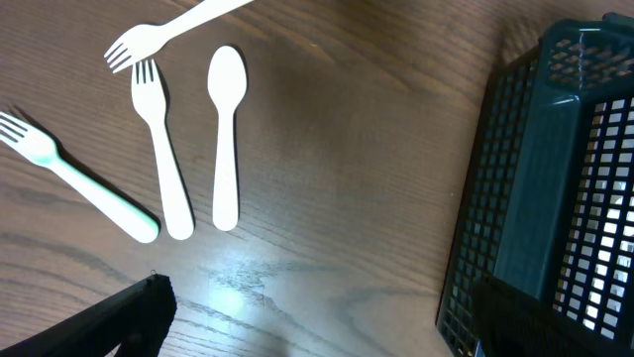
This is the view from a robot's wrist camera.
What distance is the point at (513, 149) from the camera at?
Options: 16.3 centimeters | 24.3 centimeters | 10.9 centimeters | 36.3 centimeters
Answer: 24.3 centimeters
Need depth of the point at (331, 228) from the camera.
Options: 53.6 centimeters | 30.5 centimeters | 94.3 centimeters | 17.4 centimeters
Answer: 30.5 centimeters
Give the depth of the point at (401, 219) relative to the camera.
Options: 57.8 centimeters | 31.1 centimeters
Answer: 31.1 centimeters
